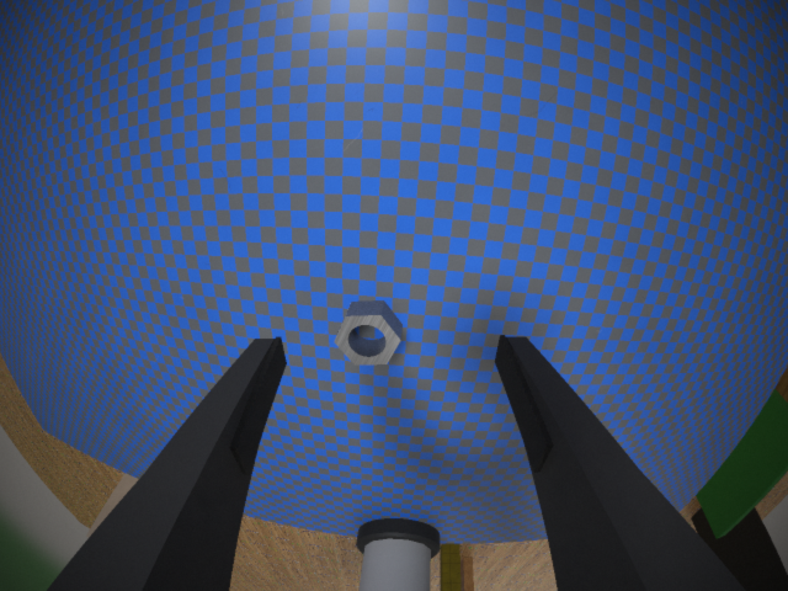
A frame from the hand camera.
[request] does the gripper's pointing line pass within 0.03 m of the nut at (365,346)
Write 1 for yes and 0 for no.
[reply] 0
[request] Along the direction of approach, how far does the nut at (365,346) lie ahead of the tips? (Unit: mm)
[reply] 82 mm
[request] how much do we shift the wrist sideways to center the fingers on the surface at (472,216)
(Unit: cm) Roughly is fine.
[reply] 4 cm right
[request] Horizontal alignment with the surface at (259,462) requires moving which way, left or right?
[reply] left
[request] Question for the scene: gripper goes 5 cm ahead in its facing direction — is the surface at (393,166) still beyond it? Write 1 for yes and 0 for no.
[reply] 1
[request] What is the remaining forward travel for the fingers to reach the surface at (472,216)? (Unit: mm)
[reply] 88 mm
